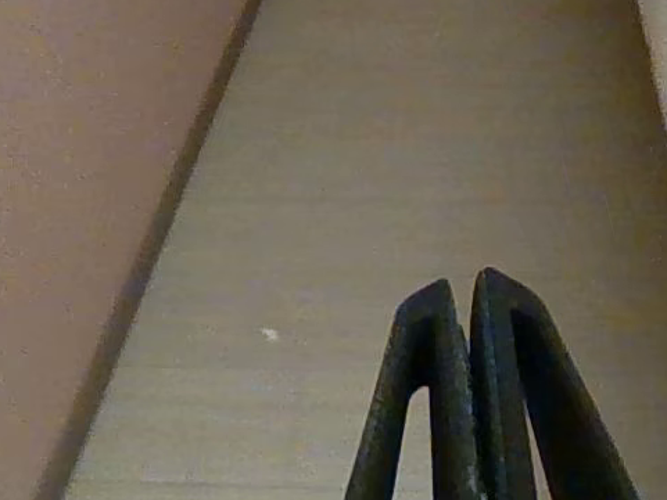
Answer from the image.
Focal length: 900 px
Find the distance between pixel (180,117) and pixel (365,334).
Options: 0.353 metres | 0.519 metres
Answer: 0.519 metres
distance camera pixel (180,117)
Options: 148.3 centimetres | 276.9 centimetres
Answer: 148.3 centimetres
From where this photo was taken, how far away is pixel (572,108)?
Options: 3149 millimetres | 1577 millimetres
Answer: 1577 millimetres
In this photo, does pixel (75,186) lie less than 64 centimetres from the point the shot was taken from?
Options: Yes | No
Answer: No
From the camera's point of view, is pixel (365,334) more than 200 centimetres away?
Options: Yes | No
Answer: No
